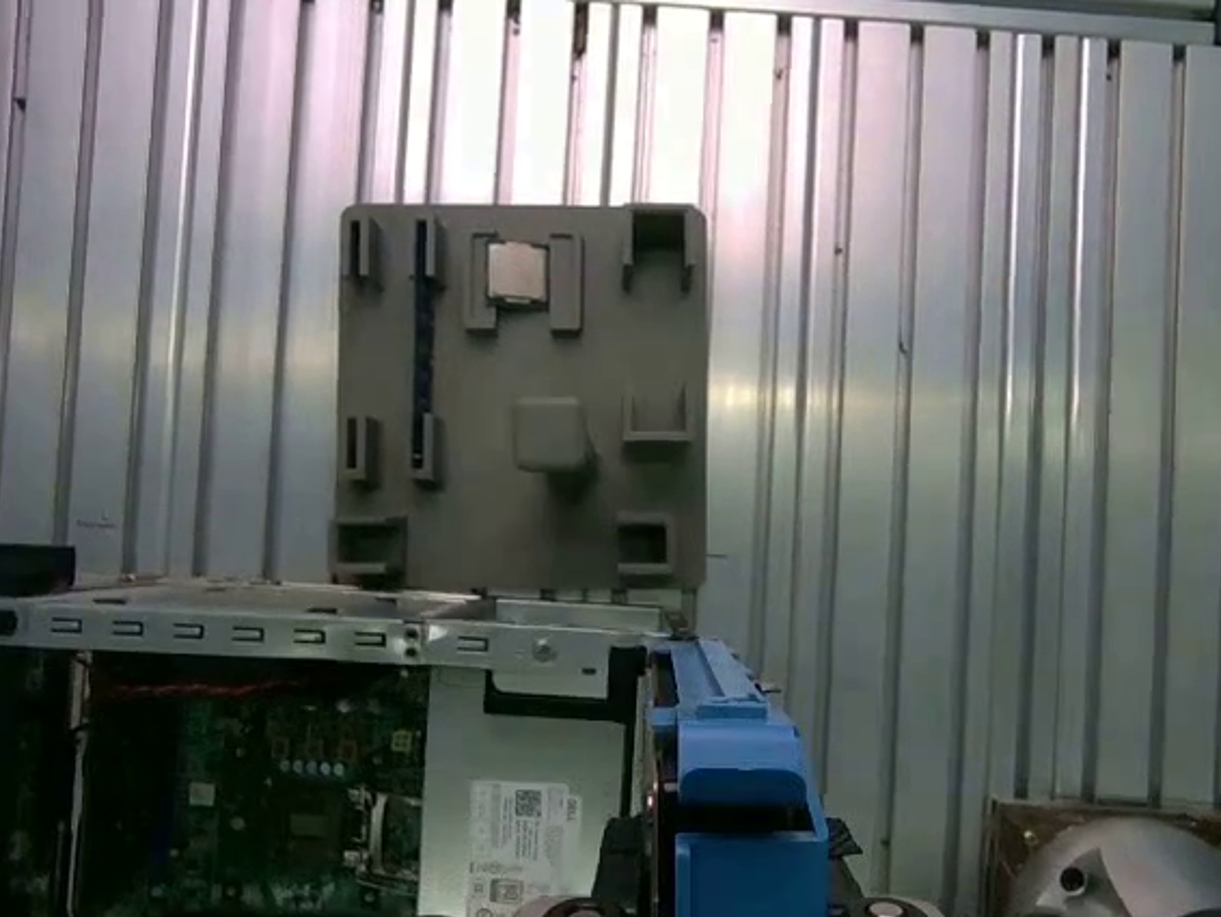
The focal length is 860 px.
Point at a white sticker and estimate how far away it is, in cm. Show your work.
Position in the image: (527, 825)
Edge pixels: (470, 860), (569, 864)
Apparent size = √((569 - 470)² + (864 - 860)²) = 99 px
Real size ≈ 3.8 cm
Distance from the camera = focal length × real size / apparent size = 860 × 3.8 / 99 = 33.0 cm
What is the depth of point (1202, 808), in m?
0.497
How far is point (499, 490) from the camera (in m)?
0.483
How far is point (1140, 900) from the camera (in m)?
0.420
